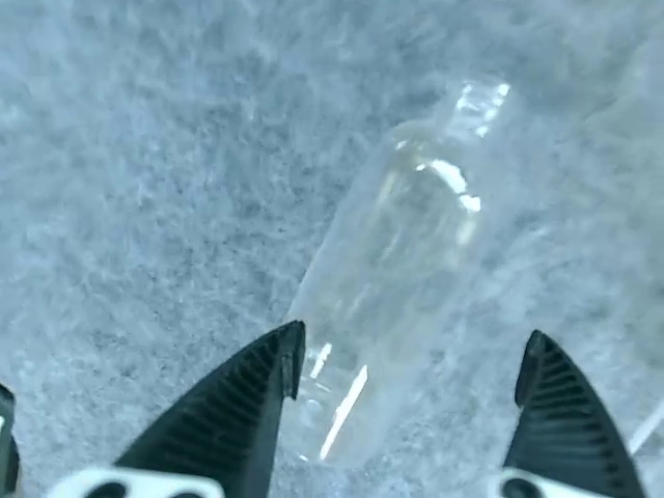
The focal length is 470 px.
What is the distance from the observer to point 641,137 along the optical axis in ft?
0.47

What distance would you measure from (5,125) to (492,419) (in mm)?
185

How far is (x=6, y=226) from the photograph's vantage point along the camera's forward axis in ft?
0.50

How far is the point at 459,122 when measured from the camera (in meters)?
0.14

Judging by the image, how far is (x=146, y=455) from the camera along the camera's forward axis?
73 millimetres

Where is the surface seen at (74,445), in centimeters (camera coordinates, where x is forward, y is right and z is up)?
(16.7, -9.7, -7.0)

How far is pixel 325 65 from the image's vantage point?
140 mm

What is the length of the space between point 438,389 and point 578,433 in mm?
73

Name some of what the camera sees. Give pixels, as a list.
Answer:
- clear bottle [399, 281]

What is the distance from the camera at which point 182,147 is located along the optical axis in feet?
0.48

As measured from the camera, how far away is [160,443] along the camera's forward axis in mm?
77

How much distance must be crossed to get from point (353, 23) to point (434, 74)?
28mm

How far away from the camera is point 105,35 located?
0.459 ft

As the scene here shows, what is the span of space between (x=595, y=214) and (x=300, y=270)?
0.09 m

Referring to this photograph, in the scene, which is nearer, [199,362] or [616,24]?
[616,24]

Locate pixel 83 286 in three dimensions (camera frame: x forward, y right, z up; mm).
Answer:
(155, -86, -12)
